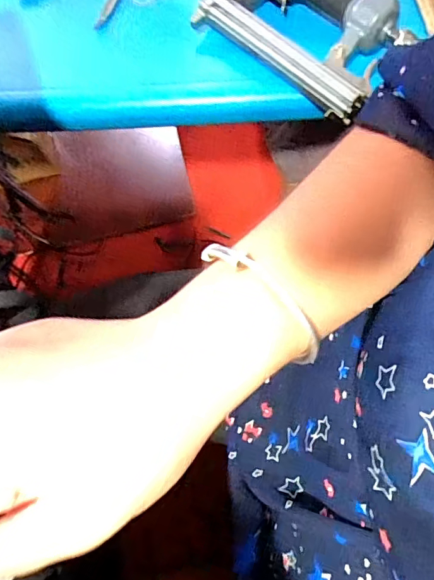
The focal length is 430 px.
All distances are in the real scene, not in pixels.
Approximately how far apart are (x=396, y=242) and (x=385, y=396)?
0.071 metres

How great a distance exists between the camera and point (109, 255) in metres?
1.007

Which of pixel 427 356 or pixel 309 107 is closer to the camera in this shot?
pixel 427 356

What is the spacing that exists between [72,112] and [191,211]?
526 mm

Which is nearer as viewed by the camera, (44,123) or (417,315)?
(417,315)

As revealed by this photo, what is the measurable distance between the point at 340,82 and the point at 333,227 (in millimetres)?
308

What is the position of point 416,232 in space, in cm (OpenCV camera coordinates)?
(9.7, -2.8, 20.2)

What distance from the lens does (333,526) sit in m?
0.249

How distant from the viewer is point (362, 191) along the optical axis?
0.198 meters

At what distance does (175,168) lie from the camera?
1.051 m

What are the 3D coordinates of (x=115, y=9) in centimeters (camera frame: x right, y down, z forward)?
(-12.3, -34.6, 54.5)

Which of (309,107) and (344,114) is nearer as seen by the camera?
(344,114)

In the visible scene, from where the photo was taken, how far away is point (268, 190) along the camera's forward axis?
3.044 ft

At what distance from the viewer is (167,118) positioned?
497 millimetres

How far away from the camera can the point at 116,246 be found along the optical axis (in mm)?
1012

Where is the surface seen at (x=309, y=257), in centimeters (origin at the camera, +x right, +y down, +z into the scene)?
(4.0, -1.4, 18.1)

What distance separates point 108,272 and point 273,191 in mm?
406

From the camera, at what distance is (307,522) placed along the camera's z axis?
26.6 cm

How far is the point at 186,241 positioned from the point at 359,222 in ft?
2.674

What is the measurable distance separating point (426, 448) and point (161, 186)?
0.966 meters

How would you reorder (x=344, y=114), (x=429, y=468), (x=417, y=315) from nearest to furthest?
(x=429, y=468)
(x=417, y=315)
(x=344, y=114)

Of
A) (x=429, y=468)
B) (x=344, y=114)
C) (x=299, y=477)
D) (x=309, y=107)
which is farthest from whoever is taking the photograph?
(x=309, y=107)

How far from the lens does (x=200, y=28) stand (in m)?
0.501
